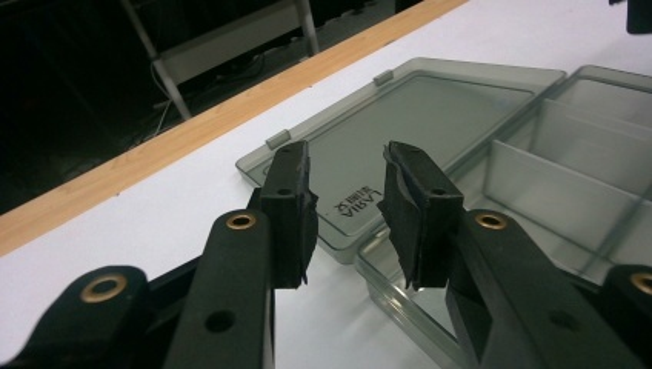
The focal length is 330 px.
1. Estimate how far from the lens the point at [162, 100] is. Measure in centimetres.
177.0 cm.
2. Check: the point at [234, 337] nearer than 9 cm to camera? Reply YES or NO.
YES
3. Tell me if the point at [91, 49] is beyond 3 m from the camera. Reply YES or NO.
NO
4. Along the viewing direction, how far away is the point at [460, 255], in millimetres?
The depth is 75 mm.
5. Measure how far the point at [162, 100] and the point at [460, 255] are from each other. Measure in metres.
Close to 1.972 m.
